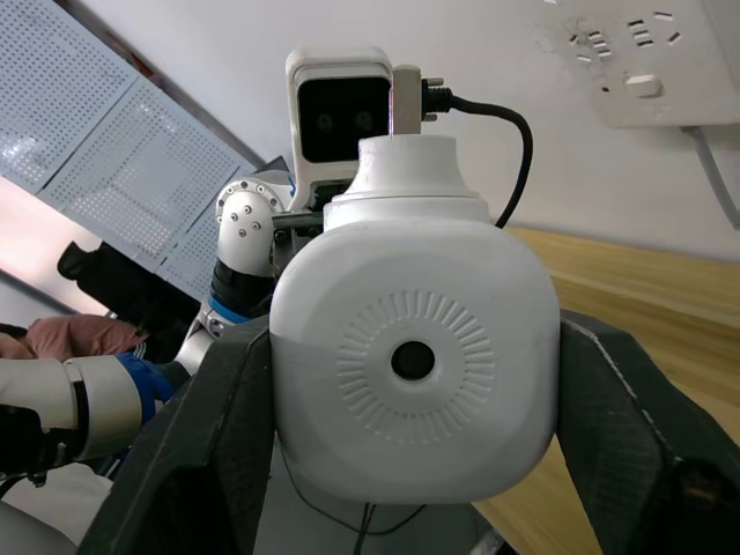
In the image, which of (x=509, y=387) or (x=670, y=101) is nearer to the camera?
(x=509, y=387)

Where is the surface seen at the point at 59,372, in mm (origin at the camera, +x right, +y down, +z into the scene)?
(-208, 65, 300)

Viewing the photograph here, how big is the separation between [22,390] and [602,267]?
0.486 metres

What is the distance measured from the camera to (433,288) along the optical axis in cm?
8.4

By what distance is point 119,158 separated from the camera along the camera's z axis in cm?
128.8

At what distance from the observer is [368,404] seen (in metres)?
0.086

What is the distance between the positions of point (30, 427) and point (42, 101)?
131.0 cm

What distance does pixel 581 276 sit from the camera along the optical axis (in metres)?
0.460

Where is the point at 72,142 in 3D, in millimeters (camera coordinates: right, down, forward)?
(-841, -377, 1262)

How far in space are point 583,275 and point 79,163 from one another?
4.478 feet

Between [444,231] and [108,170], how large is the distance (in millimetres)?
1464

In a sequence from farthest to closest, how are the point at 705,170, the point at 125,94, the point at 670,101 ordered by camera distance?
1. the point at 125,94
2. the point at 705,170
3. the point at 670,101

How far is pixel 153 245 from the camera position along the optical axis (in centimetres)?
138.8

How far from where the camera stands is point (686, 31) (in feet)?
0.677

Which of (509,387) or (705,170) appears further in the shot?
(705,170)

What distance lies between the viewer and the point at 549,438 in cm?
8.7

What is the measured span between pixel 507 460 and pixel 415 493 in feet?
0.061

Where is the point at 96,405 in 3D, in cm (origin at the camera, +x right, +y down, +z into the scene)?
(-17.8, 8.4, 29.2)

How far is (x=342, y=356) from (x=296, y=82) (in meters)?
0.142

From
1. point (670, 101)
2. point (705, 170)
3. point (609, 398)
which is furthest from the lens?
point (705, 170)

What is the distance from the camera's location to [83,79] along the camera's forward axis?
1.214 metres

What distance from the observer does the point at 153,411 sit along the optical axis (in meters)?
0.317
